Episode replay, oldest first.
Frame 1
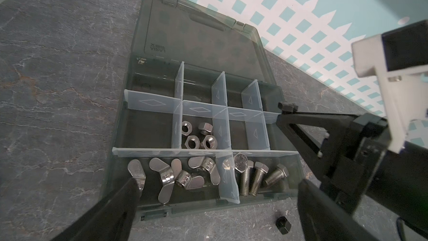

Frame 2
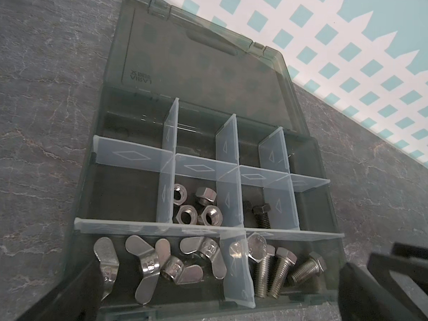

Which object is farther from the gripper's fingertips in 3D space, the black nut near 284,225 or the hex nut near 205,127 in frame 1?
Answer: the black nut
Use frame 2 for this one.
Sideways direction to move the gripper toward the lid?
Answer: left
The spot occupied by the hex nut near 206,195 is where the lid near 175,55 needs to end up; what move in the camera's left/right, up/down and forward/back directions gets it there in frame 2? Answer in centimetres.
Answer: right 5.1 centimeters, then down 17.7 centimeters, then back 9.6 centimeters
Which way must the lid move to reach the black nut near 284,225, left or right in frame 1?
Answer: right
